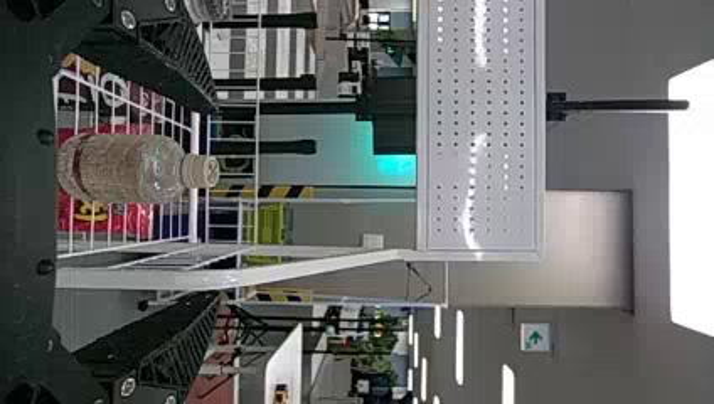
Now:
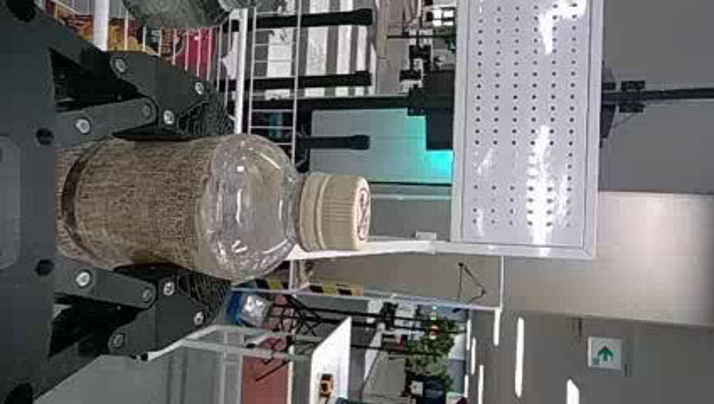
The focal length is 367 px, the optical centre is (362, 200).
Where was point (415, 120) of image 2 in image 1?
[362, 125]
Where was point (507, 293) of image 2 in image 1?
[451, 290]
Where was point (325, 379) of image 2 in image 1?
[280, 390]
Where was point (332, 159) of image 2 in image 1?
[278, 163]
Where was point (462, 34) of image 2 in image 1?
[422, 51]
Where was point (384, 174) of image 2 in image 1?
[331, 177]
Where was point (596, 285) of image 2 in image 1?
[528, 277]
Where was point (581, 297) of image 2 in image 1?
[516, 288]
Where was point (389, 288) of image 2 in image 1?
[339, 292]
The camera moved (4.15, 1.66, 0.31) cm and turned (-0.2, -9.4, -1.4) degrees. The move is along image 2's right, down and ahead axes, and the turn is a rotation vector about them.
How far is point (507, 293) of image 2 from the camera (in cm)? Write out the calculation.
Match in image 1: (451, 290)
Lens distortion: small
With the camera's turn undone = (451, 290) rotated by (0.2, 9.4, 1.4) degrees = (515, 297)
Shift in x = 515 − 507 = 8 px, too small to triangulate
Estimated depth ≈ 204.1 cm
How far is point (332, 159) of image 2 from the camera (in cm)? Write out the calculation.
Match in image 1: (278, 163)
Lens distortion: small
With the camera's turn undone = (278, 163) rotated by (0.2, 9.4, 1.4) degrees = (340, 161)
Shift in x = 340 − 332 = 8 px, too small to triangulate
Estimated depth ≈ 231.9 cm
